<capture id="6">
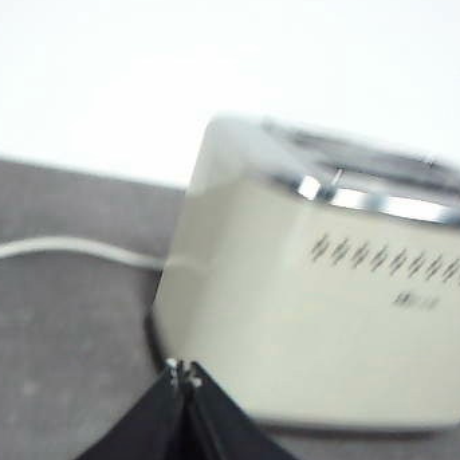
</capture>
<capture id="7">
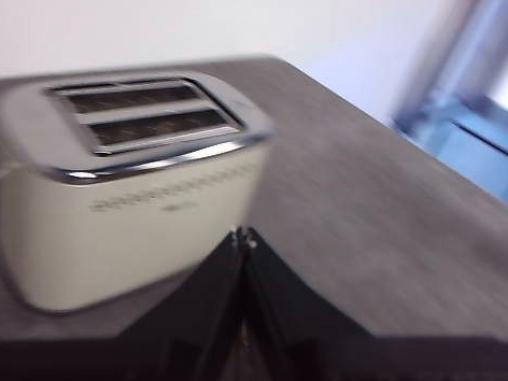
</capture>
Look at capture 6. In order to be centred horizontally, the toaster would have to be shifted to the left.
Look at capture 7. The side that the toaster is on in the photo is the left.
